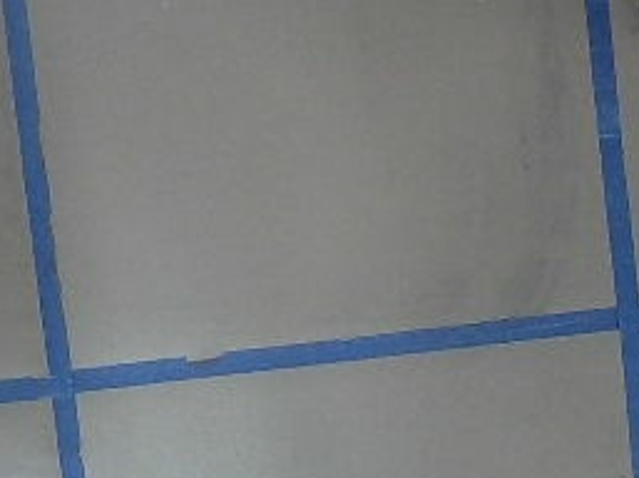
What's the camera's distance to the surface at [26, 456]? 0.495 m
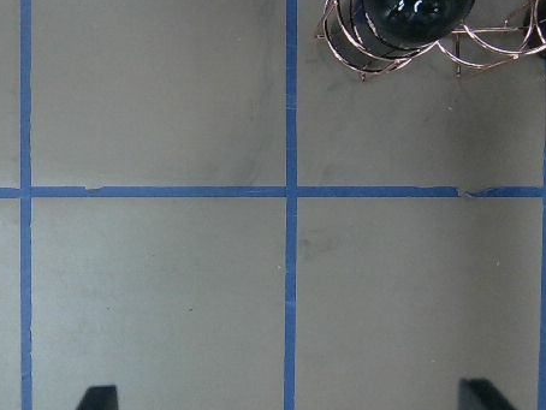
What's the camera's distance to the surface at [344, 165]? 0.513 m
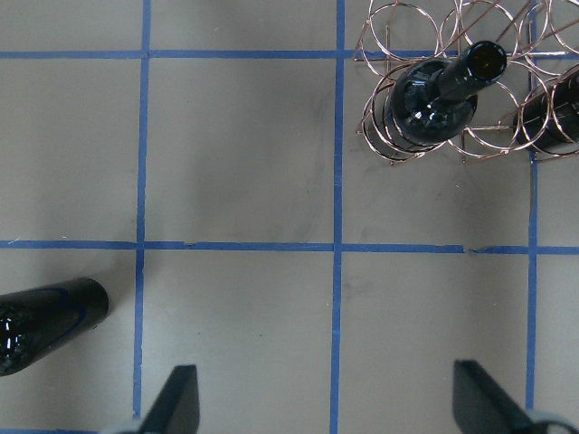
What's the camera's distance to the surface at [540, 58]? 0.509 m
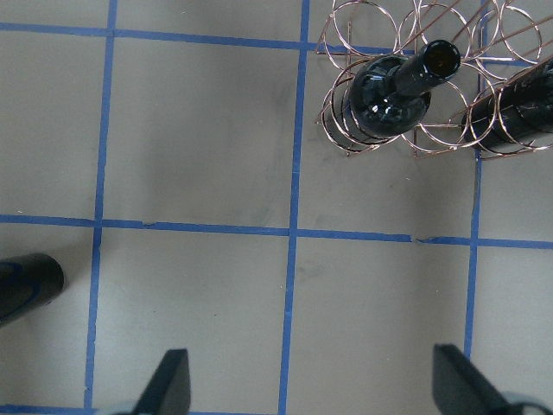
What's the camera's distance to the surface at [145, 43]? 0.498 m
